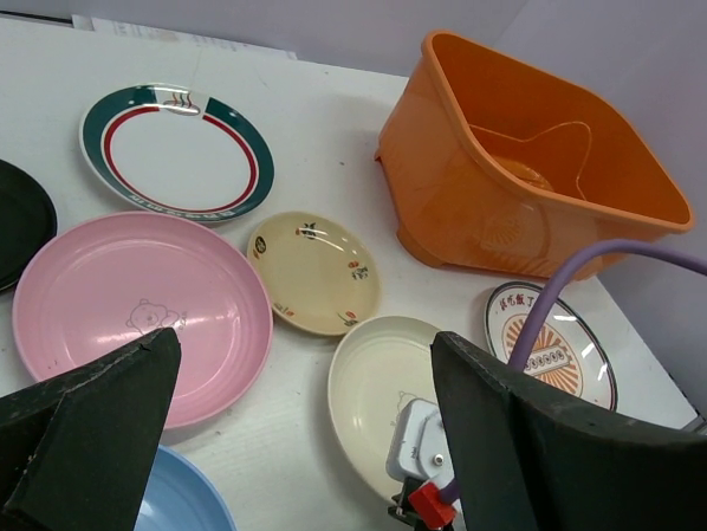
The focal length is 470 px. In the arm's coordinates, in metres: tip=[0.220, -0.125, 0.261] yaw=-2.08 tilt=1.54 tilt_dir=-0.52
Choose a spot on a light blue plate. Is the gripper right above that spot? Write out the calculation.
Light blue plate: pixel (185, 526)
Spot straight below the gripper: (170, 498)
Gap right in the picture ≈ 0.014 m
Gap up in the picture ≈ -0.016 m
Picture right, in the arm's axes = (cos(yaw), sin(yaw)) = (cos(-2.08), sin(-2.08)) = (-0.487, -0.873)
Picture up, in the arm's axes = (-sin(yaw), cos(yaw)) = (0.873, -0.487)
Move = gap right × picture right + gap up × picture up = 0.014 × (-0.487, -0.873) + (-0.016) × (0.873, -0.487) = (-0.021, -0.004) m
Target = tip + move = (0.220, -0.125) + (-0.021, -0.004) = (0.199, -0.129) m
Distance to move = √((-0.021)² + (-0.004)²) = 0.021 m
Lined up (within 0.02 m)? 0.021 ≥ 0.02, so no
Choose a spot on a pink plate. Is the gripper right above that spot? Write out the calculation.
Pink plate: pixel (122, 277)
Spot straight below the gripper: (170, 498)
Gap right in the picture ≈ -0.076 m
Gap up in the picture ≈ 0.177 m
Picture right, in the arm's axes = (cos(yaw), sin(yaw)) = (cos(-2.08), sin(-2.08)) = (-0.487, -0.873)
Picture up, in the arm's axes = (-sin(yaw), cos(yaw)) = (0.873, -0.487)
Move = gap right × picture right + gap up × picture up = -0.076 × (-0.487, -0.873) + 0.177 × (0.873, -0.487) = (0.192, -0.020) m
Target = tip + move = (0.220, -0.125) + (0.192, -0.020) = (0.412, -0.145) m
Distance to move = √(0.192² + (-0.020)²) = 0.193 m
Lined up (within 0.02 m)? 0.193 ≥ 0.02, so no
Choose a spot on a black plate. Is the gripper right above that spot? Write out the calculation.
Black plate: pixel (4, 221)
Spot straight below the gripper: (170, 498)
Gap right in the picture ≈ -0.175 m
Gap up in the picture ≈ 0.194 m
Picture right, in the arm's axes = (cos(yaw), sin(yaw)) = (cos(-2.08), sin(-2.08)) = (-0.487, -0.873)
Picture up, in the arm's axes = (-sin(yaw), cos(yaw)) = (0.873, -0.487)
Move = gap right × picture right + gap up × picture up = -0.175 × (-0.487, -0.873) + 0.194 × (0.873, -0.487) = (0.255, 0.058) m
Target = tip + move = (0.220, -0.125) + (0.255, 0.058) = (0.475, -0.067) m
Distance to move = √(0.255² + 0.058²) = 0.262 m
Lined up (within 0.02 m)? 0.262 ≥ 0.02, so no
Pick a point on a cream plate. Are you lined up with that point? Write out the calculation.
Cream plate: pixel (319, 274)
Spot straight below the gripper: (170, 498)
Gap right in the picture ≈ 0.111 m
Gap up in the picture ≈ 0.237 m
Picture right, in the arm's axes = (cos(yaw), sin(yaw)) = (cos(-2.08), sin(-2.08)) = (-0.487, -0.873)
Picture up, in the arm's axes = (-sin(yaw), cos(yaw)) = (0.873, -0.487)
Move = gap right × picture right + gap up × picture up = 0.111 × (-0.487, -0.873) + 0.237 × (0.873, -0.487) = (0.153, -0.212) m
Target = tip + move = (0.220, -0.125) + (0.153, -0.212) = (0.373, -0.337) m
Distance to move = √(0.153² + (-0.212)²) = 0.261 m
Lined up (within 0.02 m)? 0.261 ≥ 0.02, so no
